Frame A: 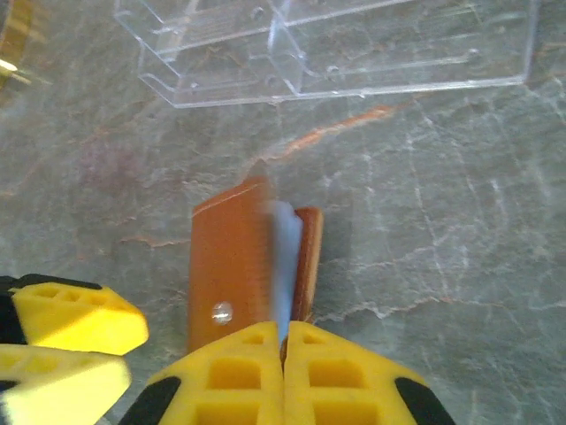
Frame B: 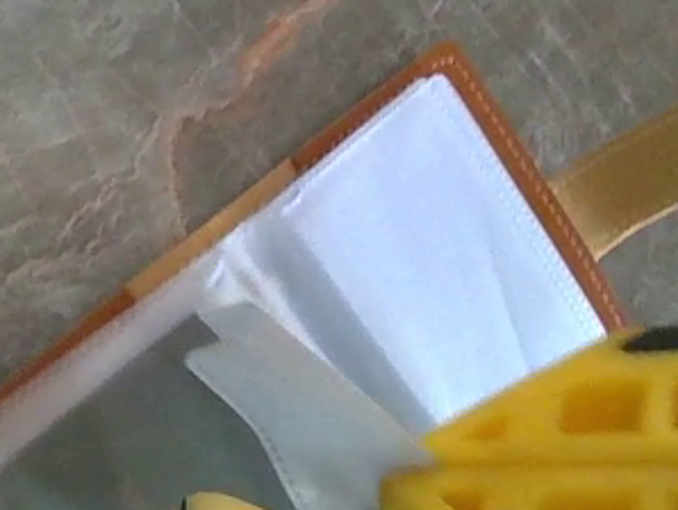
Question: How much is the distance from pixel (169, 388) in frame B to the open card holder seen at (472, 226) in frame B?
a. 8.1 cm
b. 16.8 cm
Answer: a

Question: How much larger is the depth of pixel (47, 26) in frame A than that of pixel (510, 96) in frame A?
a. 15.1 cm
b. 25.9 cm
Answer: b

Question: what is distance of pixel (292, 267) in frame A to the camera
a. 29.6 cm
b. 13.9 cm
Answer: b

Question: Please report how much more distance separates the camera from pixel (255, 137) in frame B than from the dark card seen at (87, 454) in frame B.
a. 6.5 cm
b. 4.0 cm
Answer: b

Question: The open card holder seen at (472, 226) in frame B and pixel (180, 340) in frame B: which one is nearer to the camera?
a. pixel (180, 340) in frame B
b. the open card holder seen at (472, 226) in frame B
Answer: a

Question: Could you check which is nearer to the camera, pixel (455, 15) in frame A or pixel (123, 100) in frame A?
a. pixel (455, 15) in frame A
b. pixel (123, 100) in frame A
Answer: a

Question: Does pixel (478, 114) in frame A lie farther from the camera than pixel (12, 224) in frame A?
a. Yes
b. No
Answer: b

